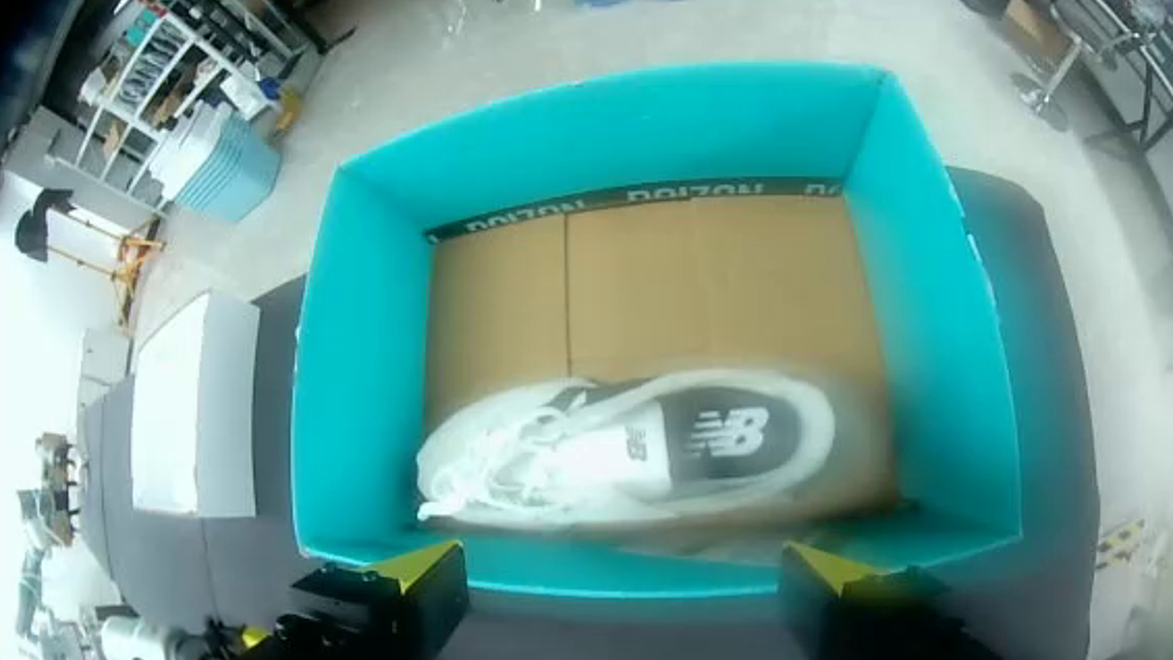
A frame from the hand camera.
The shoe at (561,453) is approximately 0.082 m in width.
